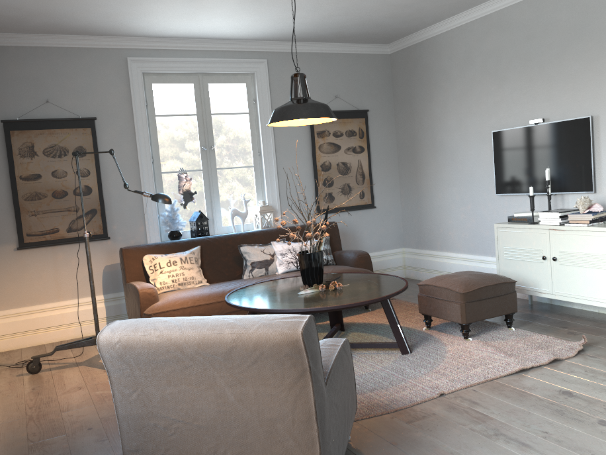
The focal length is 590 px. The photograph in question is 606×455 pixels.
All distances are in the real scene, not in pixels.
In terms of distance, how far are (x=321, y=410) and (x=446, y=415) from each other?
1.20 meters

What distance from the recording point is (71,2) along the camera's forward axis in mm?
4436

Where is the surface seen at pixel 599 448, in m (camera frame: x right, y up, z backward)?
(1.28, -0.95, -2.52)

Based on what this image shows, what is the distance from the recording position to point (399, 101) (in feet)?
22.4

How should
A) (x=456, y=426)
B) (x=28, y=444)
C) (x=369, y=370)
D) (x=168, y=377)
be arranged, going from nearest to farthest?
(x=168, y=377) → (x=456, y=426) → (x=28, y=444) → (x=369, y=370)

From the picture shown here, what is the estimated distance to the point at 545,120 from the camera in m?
5.04

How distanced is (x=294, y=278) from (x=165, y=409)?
262cm

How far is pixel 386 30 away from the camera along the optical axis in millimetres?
6135

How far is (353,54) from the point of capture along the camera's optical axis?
21.9ft

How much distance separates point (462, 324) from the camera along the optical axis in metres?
4.18

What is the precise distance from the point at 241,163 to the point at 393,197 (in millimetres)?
1936

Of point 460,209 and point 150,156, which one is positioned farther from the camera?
point 460,209

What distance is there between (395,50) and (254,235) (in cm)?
287

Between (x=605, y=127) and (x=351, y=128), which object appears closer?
(x=605, y=127)

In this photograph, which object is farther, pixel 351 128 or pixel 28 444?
pixel 351 128

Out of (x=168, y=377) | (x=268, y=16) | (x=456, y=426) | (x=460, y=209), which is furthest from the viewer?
(x=460, y=209)

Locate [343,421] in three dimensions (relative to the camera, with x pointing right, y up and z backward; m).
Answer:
(0.16, -0.79, -2.37)

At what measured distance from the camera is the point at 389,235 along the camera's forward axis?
6.98 m

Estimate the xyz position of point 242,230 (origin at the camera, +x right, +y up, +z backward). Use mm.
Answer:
(-617, -34, -5984)

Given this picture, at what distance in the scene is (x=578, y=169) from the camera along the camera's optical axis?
4.75 m

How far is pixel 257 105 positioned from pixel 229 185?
0.89 m

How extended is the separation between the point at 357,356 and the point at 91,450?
183cm

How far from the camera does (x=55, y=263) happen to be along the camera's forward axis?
5.36 meters
